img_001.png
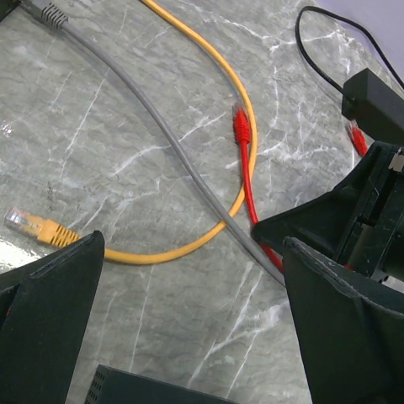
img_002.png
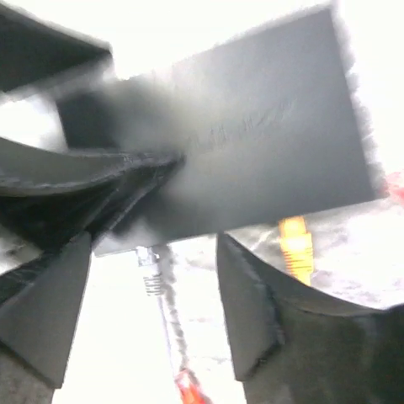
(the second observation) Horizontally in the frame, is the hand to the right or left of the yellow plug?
left
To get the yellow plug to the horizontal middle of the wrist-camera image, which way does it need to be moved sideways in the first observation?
right
